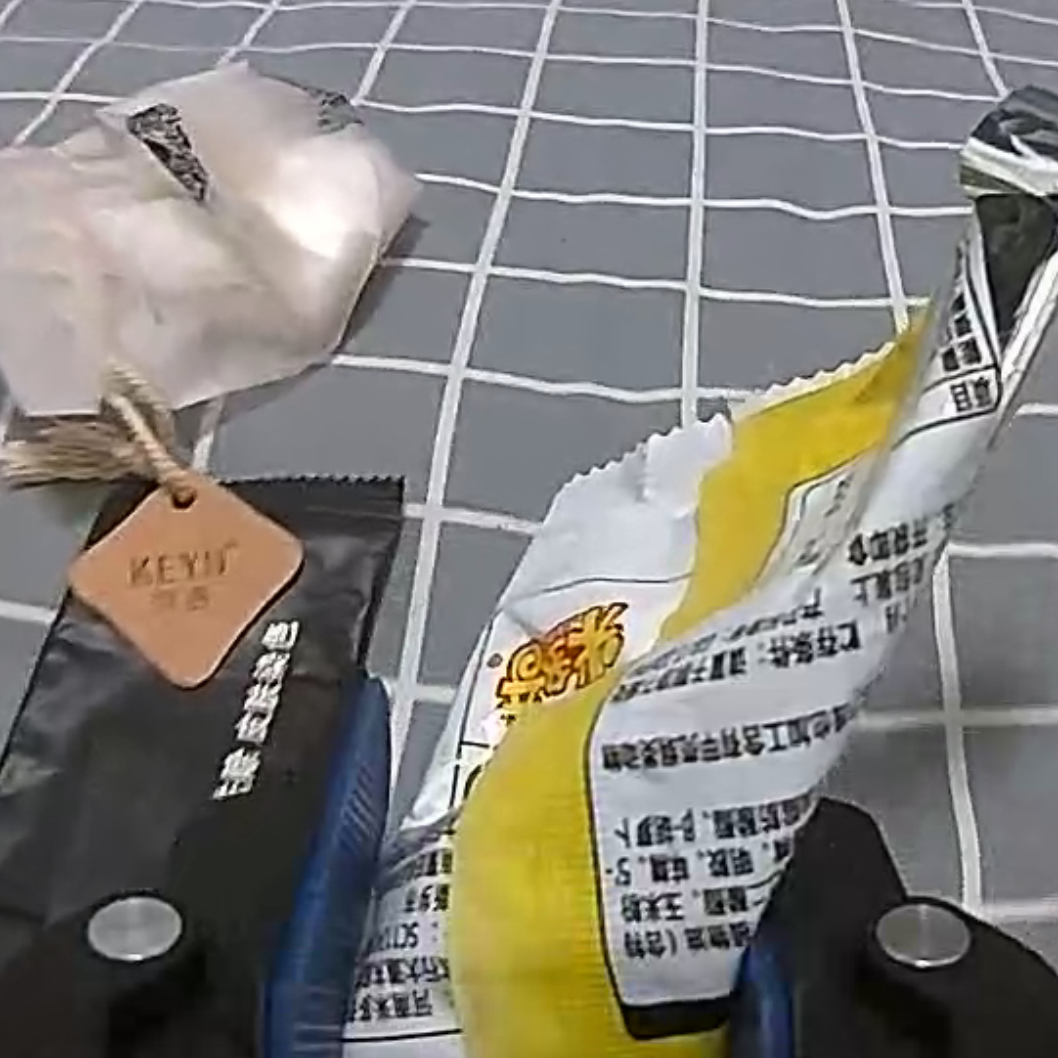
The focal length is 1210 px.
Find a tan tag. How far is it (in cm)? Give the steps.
Pixel: (178, 579)
Opposite edges: (125, 637), (245, 505)
Size in the image = sqrt((245 - 125)**2 + (637 - 505)**2) = 178 px
Real size ~ 3.4 cm
Depth = focal length * real size / size in the image = 1210 * 3.4 / 178 = 23.1 cm
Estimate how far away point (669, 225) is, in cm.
30.3
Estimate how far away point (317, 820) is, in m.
0.089
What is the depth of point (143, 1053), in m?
0.067
